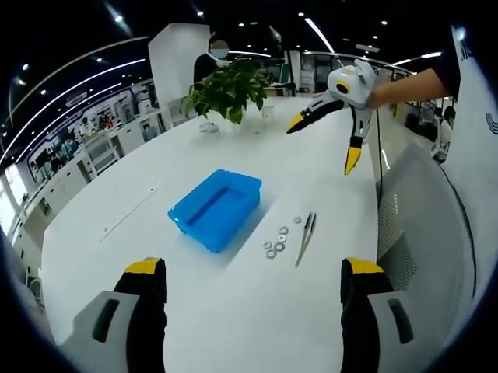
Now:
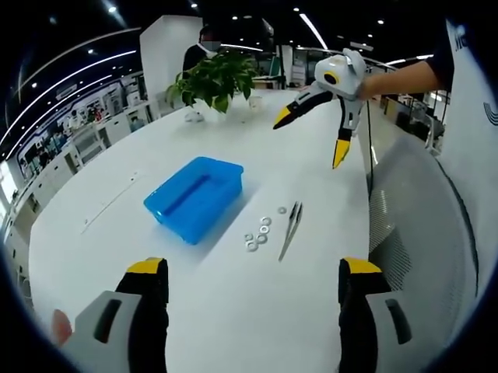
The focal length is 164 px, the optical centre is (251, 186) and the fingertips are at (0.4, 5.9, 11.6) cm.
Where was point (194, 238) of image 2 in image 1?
[218, 247]
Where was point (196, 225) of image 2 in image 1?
[219, 235]
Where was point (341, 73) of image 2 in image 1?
[352, 83]
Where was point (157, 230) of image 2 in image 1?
[181, 239]
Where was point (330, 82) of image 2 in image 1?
[342, 92]
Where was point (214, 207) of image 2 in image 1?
[235, 217]
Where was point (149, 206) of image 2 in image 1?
[173, 216]
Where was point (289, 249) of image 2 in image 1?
[304, 256]
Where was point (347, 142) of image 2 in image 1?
[358, 149]
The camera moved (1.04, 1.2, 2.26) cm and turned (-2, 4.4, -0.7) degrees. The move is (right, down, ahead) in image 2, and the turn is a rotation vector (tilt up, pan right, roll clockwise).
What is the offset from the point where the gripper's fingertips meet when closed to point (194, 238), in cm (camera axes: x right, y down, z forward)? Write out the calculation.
Same point in image 1: (218, 247)
Lens distortion: too large to triangulate
Depth ≈ 23.3 cm
Right of the camera ≈ -8.8 cm
Down from the camera ≈ 8.1 cm
From the fingertips = (right, down, depth) - fingertips = (-8.8, 8.1, 23.3) - (0.4, 5.9, 11.6) = (-9.2, 2.2, 11.7) cm
Between the fingers? no
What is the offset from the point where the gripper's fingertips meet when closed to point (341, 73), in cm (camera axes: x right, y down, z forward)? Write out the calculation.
Same point in image 1: (352, 83)
Lens distortion: too large to triangulate
Depth ≈ 16.9 cm
Right of the camera ≈ 13.0 cm
Down from the camera ≈ -16.4 cm
From the fingertips = (right, down, depth) - fingertips = (13.0, -16.4, 16.9) - (0.4, 5.9, 11.6) = (12.6, -22.3, 5.3) cm
Between the fingers? no
